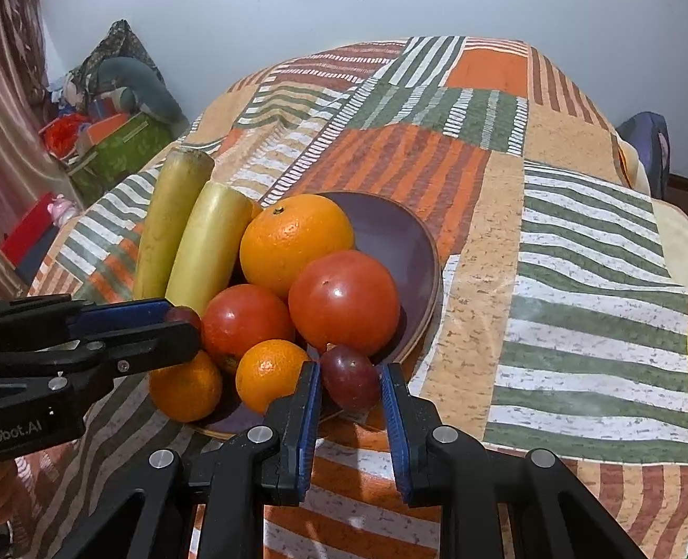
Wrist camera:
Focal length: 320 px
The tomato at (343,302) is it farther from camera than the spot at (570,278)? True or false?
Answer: false
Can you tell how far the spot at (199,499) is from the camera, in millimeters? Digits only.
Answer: 59
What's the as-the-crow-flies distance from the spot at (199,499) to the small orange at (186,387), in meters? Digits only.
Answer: 0.078
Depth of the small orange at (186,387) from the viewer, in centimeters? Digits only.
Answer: 12.7
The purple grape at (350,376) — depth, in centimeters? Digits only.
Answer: 11.0
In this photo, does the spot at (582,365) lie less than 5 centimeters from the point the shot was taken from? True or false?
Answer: false
